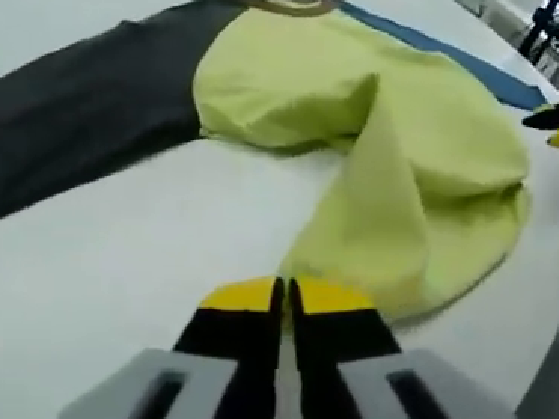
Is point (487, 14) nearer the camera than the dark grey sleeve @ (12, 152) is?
Nope.

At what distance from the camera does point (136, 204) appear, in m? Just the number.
0.150

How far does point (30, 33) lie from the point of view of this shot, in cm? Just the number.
19.0

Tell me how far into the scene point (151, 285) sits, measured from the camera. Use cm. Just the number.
13.3

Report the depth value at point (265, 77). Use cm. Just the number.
21.9

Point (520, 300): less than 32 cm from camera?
Yep.

